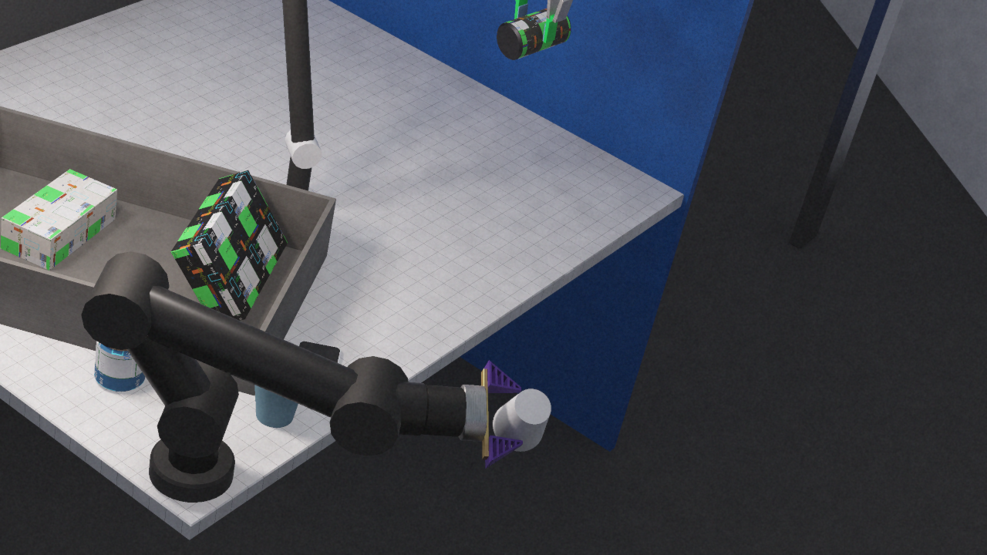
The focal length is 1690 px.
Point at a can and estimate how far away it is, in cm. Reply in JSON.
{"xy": [529, 35], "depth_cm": 288.6}
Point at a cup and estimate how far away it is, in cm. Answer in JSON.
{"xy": [523, 418], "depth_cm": 224.5}
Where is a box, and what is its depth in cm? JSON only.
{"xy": [58, 219], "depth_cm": 273.2}
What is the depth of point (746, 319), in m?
4.176
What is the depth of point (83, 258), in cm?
276.4
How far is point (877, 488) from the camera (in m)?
3.747
